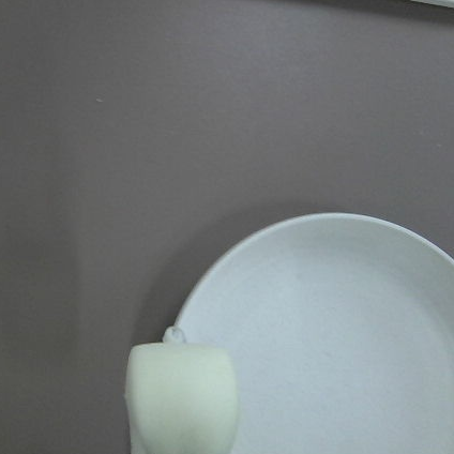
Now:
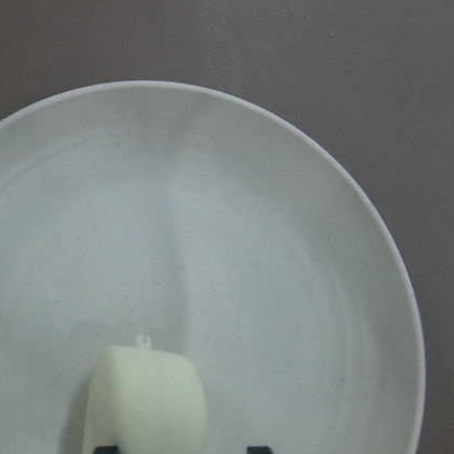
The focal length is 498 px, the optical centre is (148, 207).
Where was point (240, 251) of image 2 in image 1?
[378, 318]
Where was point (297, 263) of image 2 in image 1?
[420, 326]
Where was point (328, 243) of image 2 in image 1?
[444, 311]
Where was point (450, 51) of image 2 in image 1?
out of view
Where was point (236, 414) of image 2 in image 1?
[384, 438]
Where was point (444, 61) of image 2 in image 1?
out of view
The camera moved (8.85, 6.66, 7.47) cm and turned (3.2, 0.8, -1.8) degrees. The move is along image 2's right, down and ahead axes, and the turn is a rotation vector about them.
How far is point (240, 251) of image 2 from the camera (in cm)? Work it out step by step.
Same point in image 1: (378, 318)
Lens distortion: small
Without the rotation = (378, 318) rotated by (-3.2, -0.8, 1.8) degrees = (369, 354)
Shift in x = 369 - 240 = 129 px
Pixels from centre = 369 - 148 = 221 px
Depth = (focal length * move right - pixels from centre * move ahead) / shift = (498 * 8.85 - 221 * 7.47) / 129 = (4407.3 - 1650.87) / 129 = 2756.43 / 129 = 21.4 cm
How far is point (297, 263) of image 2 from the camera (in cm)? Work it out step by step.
Same point in image 1: (420, 326)
Lens distortion: small
Without the rotation = (420, 326) rotated by (-3.2, -0.8, 1.8) degrees = (411, 363)
Shift in x = 411 - 297 = 114 px
Pixels from centre = 411 - 148 = 263 px
Depth = (focal length * move right - pixels from centre * move ahead) / shift = (498 * 8.85 - 263 * 7.47) / 114 = (4407.3 - 1964.61) / 114 = 2442.69 / 114 = 21.4 cm
